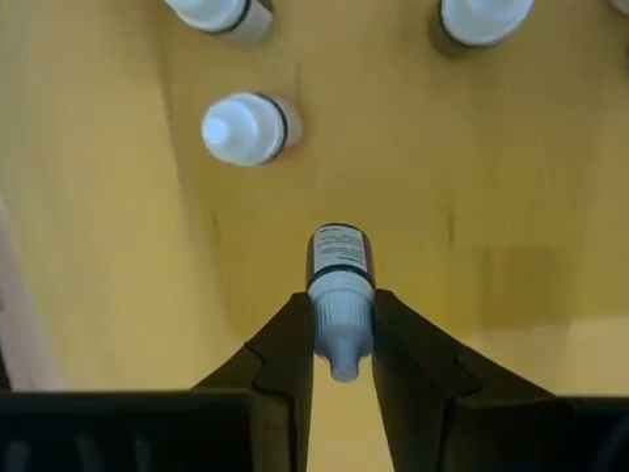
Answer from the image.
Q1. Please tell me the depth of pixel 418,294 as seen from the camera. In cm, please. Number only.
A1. 14

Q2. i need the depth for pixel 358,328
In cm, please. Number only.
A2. 9

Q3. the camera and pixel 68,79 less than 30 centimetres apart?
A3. Yes.

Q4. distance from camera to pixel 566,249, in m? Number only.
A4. 0.13

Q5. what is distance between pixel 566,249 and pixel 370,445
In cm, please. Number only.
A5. 10

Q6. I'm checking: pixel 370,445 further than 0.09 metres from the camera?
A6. Yes.

